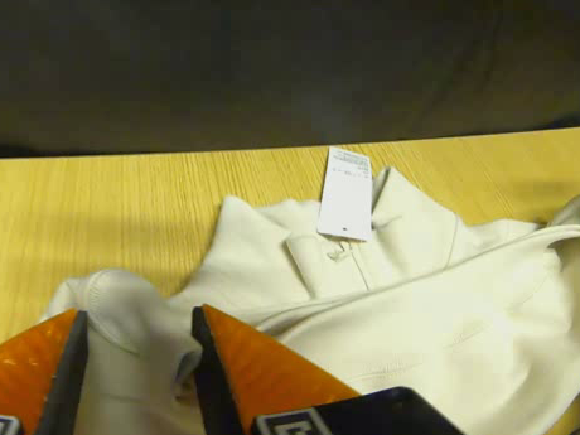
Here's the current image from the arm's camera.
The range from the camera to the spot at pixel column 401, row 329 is 22.0 cm.
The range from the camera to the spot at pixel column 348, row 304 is 22.0 cm.
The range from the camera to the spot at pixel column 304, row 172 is 30.8 cm.
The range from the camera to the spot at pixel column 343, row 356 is 20.3 cm.
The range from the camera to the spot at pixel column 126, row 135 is 25.4 cm.
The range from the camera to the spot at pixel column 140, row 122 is 24.8 cm.
